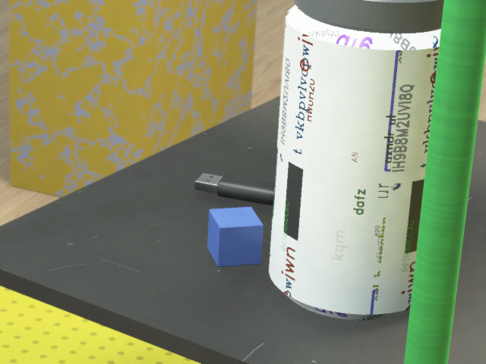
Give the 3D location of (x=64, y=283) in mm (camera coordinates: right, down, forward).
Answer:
(-77, 44, 627)

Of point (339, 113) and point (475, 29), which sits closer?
point (475, 29)

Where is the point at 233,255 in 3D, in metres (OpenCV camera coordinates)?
(-0.004, 0.033, 0.649)

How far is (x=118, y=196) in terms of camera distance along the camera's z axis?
71.7cm

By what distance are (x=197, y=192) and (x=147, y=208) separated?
32 mm

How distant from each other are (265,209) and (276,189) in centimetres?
9.9

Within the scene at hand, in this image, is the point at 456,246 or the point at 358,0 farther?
the point at 358,0

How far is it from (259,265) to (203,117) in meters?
2.722

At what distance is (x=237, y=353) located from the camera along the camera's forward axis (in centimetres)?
58.0

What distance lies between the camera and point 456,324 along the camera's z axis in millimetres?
612

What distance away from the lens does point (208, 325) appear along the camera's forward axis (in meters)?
0.600

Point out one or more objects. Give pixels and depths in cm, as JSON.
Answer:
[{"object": "USB stick", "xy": [237, 188], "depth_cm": 71.6}]

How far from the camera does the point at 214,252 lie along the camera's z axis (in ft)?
2.147

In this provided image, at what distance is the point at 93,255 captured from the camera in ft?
2.146

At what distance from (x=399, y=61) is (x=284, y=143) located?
2.58 inches

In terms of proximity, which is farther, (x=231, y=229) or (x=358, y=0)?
(x=231, y=229)

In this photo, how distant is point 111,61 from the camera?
3035mm

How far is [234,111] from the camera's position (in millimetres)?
3545
